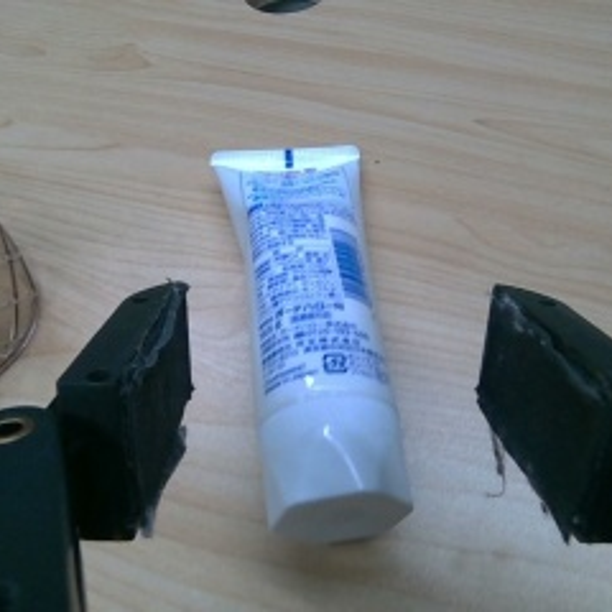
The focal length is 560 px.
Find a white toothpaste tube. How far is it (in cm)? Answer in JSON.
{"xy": [335, 483], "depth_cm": 12.6}
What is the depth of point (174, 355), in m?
0.090
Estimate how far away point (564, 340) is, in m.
0.079
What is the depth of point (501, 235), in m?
0.212
